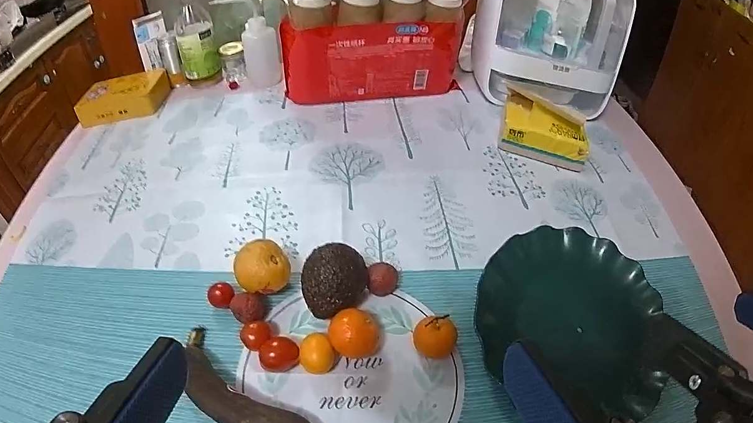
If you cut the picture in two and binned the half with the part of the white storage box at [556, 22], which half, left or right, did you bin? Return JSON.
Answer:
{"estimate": "right"}
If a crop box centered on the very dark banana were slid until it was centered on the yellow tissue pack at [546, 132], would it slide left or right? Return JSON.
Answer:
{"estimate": "right"}
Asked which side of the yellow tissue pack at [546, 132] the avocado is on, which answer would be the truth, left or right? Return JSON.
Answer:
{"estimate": "left"}
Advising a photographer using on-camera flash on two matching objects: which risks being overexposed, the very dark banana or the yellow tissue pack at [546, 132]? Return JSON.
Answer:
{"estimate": "the very dark banana"}
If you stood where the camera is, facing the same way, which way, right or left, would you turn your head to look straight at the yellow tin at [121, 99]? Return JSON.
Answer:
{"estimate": "left"}
